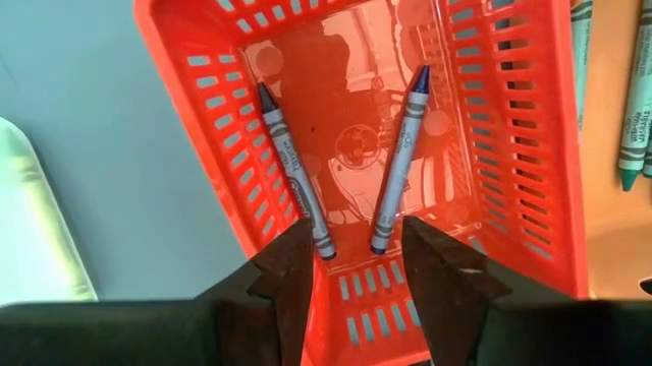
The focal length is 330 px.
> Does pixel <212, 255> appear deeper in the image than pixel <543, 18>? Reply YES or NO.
YES
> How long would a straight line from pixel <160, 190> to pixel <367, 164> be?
101 millimeters
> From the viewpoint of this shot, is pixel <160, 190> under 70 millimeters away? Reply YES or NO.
NO
